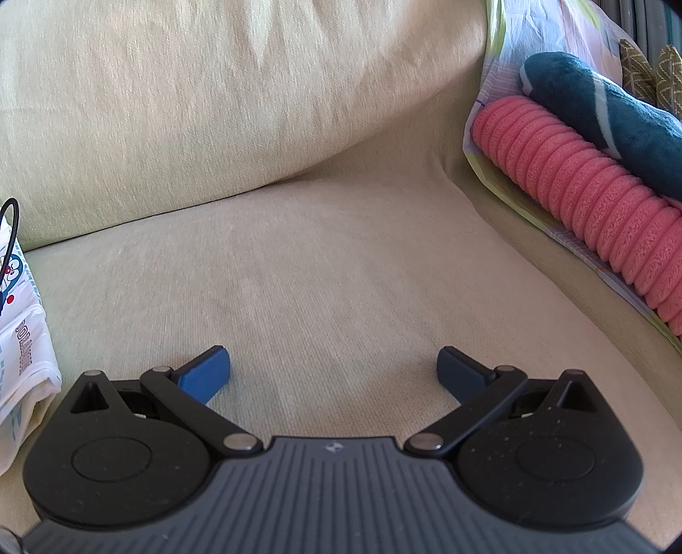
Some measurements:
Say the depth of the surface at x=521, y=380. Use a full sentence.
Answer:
The depth of the surface at x=521, y=380 is 0.075 m.
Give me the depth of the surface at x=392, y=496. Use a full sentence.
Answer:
In this image, the depth of the surface at x=392, y=496 is roughly 0.041 m.
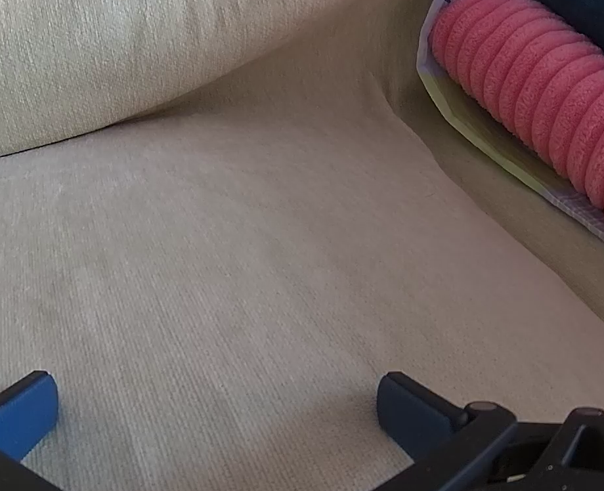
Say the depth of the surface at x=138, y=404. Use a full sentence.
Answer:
The depth of the surface at x=138, y=404 is 0.110 m.
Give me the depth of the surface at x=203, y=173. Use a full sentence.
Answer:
In this image, the depth of the surface at x=203, y=173 is roughly 0.228 m.
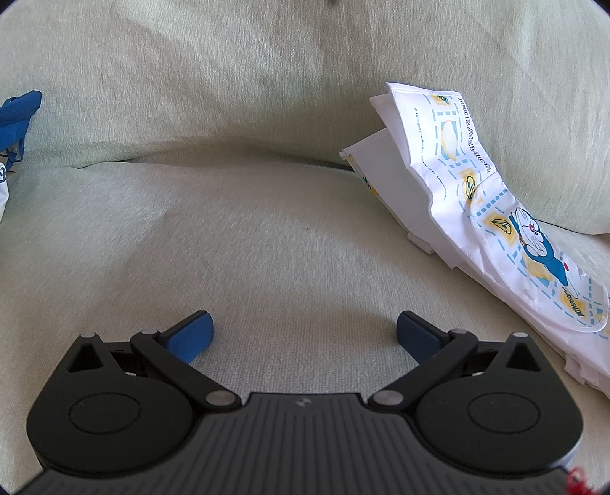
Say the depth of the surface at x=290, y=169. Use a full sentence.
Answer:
The depth of the surface at x=290, y=169 is 0.261 m.
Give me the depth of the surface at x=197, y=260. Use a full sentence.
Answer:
In this image, the depth of the surface at x=197, y=260 is roughly 0.156 m.
